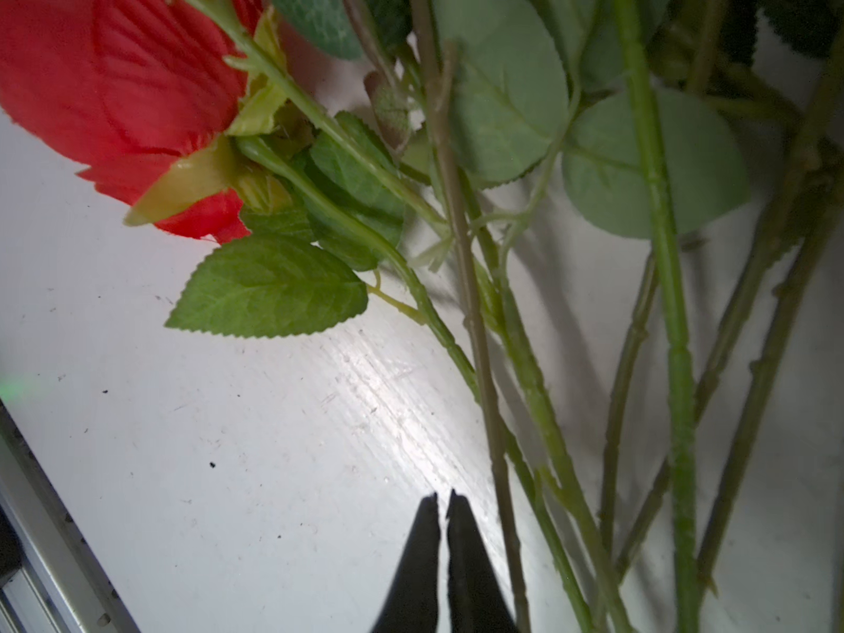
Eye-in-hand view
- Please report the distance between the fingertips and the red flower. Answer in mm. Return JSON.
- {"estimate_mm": 134}
